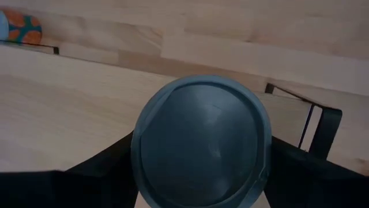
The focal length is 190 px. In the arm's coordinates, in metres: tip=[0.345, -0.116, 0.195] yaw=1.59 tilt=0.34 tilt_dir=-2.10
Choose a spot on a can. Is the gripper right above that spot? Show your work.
Can: at (201, 141)
Spot straight below the gripper: (202, 138)
Offset right in the image ≈ 0.003 m
Offset up in the image ≈ 0.005 m
Image right, in the arm's axes = (cos(yaw), sin(yaw)) = (cos(1.59), sin(1.59)) = (-0.019, 1.000)
Image up, in the arm's axes = (-sin(yaw), cos(yaw)) = (-1.000, -0.019)
Move = offset right × image right + offset up × image up = 0.003 × (-0.019, 1.000) + 0.005 × (-1.000, -0.019) = (-0.005, 0.003) m
Goal = tip + move = (0.345, -0.116) + (-0.005, 0.003) = (0.340, -0.113) m
Distance to move = √((-0.005)² + 0.003²) = 0.006 m
Lined up (within 0.02 m)? 0.006 < 0.02, so yes
